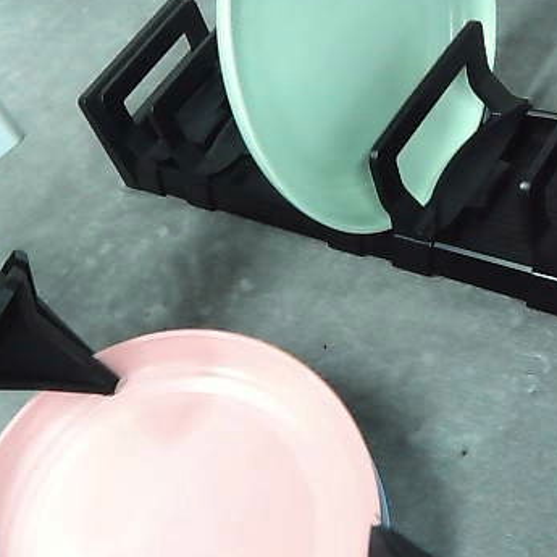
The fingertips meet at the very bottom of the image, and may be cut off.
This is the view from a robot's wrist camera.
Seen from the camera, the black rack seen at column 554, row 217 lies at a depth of 361 millimetres.
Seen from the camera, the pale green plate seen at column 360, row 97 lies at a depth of 398 millimetres.
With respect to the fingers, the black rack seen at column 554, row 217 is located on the right.
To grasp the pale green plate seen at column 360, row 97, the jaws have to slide right.
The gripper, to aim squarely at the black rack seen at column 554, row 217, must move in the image up.
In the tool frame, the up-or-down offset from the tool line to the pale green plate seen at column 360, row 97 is 70 millimetres up.
